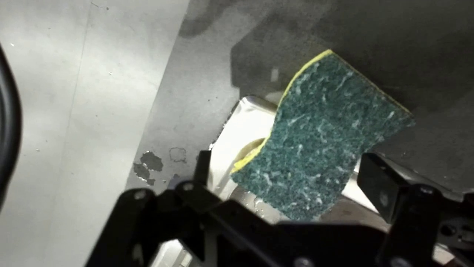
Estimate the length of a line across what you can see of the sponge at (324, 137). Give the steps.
Actual size ~ 10.6 cm
Edge pixels: (271, 206), (369, 80)
Size in the image = sqrt((369 - 271)**2 + (206 - 80)**2) = 160 px
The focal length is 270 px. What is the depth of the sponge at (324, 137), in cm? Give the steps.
Depth = focal length * actual size / size in the image = 270 * 10.6 / 160 = 17.9 cm
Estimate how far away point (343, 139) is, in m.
0.174
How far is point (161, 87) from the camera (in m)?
0.217
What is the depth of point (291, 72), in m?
0.198
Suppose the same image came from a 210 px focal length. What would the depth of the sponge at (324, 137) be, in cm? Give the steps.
Depth = focal length * actual size / size in the image = 210 * 10.6 / 160 = 13.9 cm
